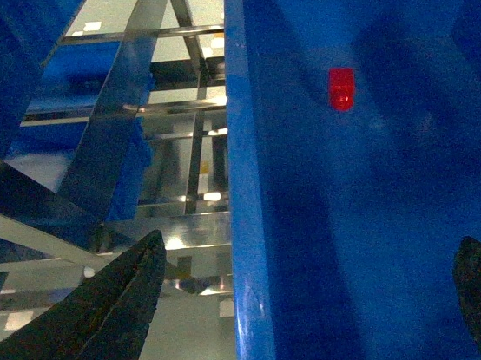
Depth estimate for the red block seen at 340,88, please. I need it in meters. 0.453 meters.
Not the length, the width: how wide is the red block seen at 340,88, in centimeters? 3.5 centimeters.
